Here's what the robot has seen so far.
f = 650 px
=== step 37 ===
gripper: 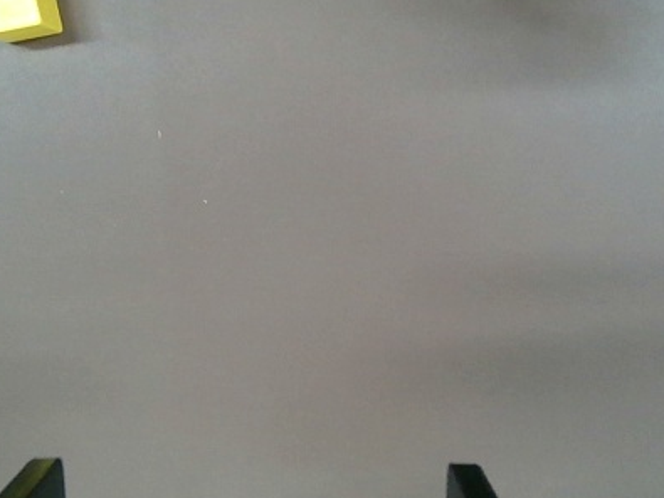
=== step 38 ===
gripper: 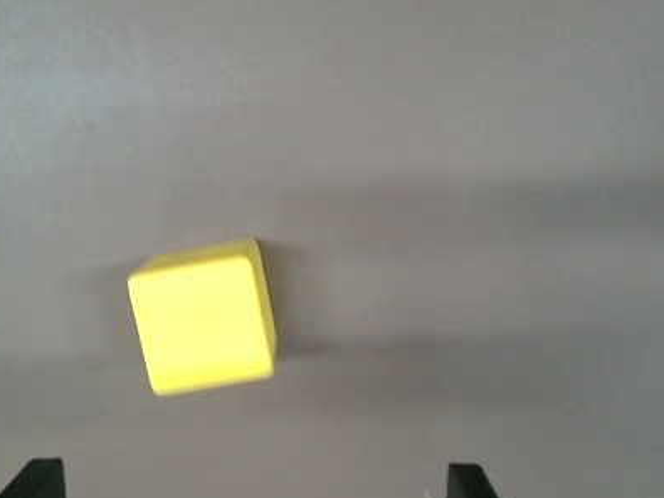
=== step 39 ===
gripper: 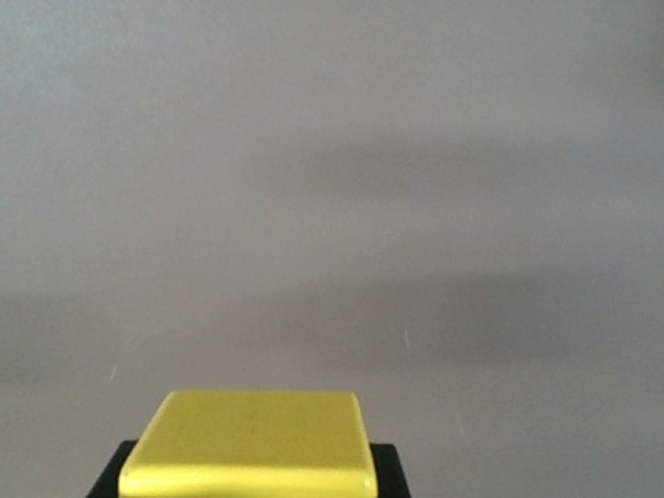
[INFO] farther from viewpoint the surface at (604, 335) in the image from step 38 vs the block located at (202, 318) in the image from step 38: the surface at (604, 335) in the image from step 38
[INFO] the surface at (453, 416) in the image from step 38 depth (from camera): 32.1 cm
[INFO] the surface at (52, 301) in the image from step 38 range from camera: 30.0 cm
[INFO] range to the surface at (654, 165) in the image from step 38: 30.4 cm
